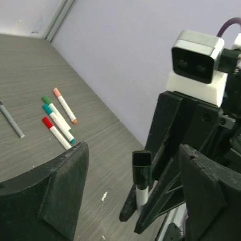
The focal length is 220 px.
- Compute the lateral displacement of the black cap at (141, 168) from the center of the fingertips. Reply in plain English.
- Centering the tool tip on the black cap at (141, 168) calls for a sideways translation of 0.005 m to the right.
